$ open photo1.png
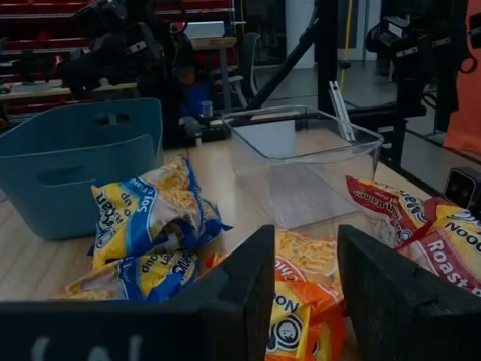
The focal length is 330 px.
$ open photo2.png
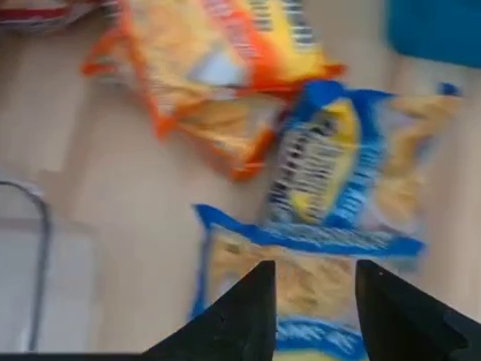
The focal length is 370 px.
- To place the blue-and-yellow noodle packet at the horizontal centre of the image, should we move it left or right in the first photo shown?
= right
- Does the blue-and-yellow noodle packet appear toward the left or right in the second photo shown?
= right
